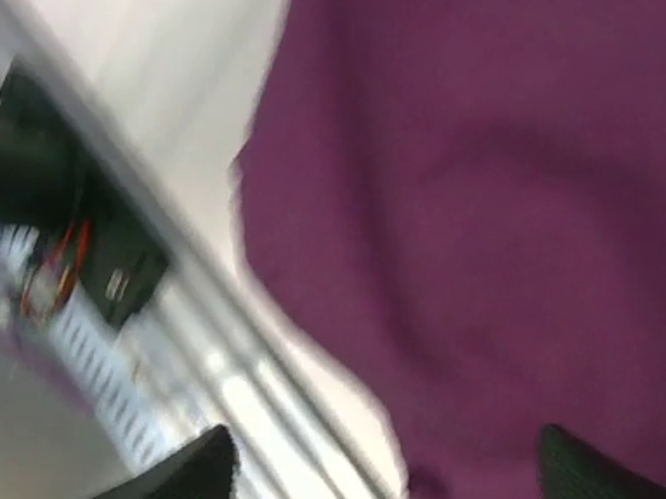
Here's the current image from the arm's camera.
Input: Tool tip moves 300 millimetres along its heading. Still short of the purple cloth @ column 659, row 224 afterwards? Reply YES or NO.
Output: NO
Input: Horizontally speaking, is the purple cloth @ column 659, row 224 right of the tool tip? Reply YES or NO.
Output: YES
